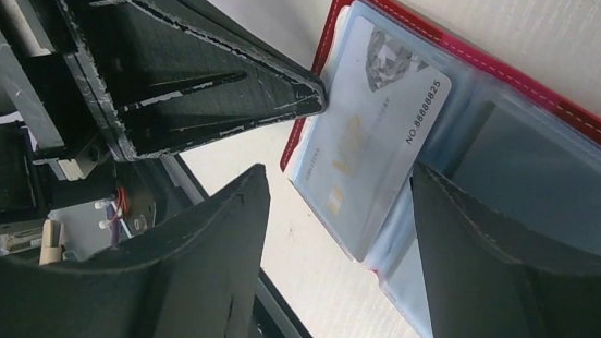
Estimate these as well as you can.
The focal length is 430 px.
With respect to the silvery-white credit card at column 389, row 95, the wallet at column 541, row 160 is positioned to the right in the frame.
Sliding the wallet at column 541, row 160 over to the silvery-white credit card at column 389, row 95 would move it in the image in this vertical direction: up.
